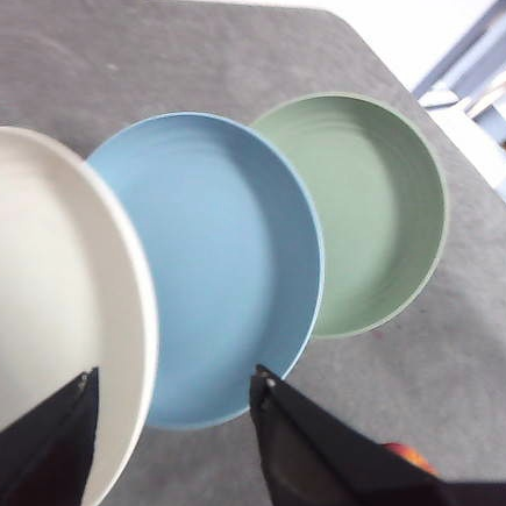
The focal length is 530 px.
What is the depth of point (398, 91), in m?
0.92
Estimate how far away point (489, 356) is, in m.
0.62
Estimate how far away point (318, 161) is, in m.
0.46
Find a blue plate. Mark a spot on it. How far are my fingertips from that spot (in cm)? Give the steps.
Where the fingertips would meet: at (176, 384), depth ≈ 13.3 cm
Blue plate: at (220, 209), depth ≈ 35.0 cm
Forward = object depth - fingertip depth = 35.0 - 13.3 = 21.7 cm
Right of the fingertips ≈ 2.9 cm
Down from the fingertips ≈ -7.2 cm
Total distance = sqrt(forward^2 + right^2 + down^2) = sqrt(21.7^2 + 2.9^2 + (-7.2)^2) = 23.0 cm
